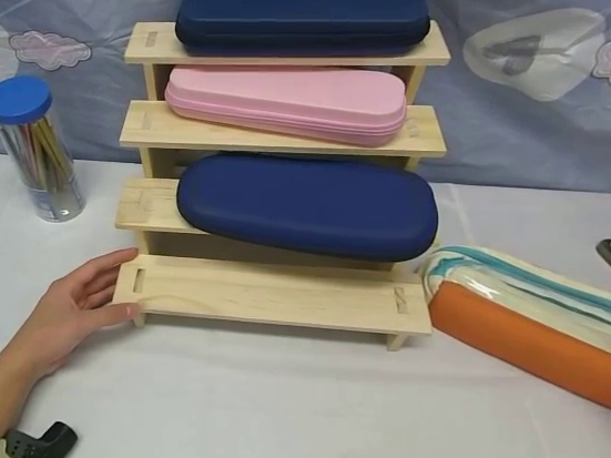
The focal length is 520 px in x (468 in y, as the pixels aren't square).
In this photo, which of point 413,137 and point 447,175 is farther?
point 447,175

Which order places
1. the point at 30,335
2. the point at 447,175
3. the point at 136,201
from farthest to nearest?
the point at 447,175 > the point at 136,201 > the point at 30,335

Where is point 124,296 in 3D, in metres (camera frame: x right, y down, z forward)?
(-0.176, 0.077, 0.506)

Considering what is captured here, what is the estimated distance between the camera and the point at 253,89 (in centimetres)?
48.3

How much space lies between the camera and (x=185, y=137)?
48.8 centimetres

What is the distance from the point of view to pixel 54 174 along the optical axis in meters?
0.60

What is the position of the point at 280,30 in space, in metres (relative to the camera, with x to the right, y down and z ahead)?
(-0.020, -0.195, 0.462)

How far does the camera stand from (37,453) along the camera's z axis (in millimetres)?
426

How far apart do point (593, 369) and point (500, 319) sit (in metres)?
0.07

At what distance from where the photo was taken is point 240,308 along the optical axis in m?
0.50

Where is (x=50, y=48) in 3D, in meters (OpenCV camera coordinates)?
(-0.281, -0.227, 0.529)

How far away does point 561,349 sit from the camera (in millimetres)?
540

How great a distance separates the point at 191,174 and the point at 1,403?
28.1 centimetres

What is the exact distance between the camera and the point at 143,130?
48.6 cm

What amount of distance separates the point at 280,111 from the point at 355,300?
0.21 m

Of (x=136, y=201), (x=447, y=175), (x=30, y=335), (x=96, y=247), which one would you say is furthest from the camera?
(x=447, y=175)

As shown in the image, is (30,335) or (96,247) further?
(96,247)

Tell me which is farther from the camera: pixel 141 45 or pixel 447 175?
pixel 447 175

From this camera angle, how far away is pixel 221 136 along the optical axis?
0.49 m

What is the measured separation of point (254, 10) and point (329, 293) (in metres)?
0.30

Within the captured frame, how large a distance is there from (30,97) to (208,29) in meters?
0.20

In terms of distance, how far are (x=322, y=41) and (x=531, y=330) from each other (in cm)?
33.7

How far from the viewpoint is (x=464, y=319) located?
55.0 centimetres
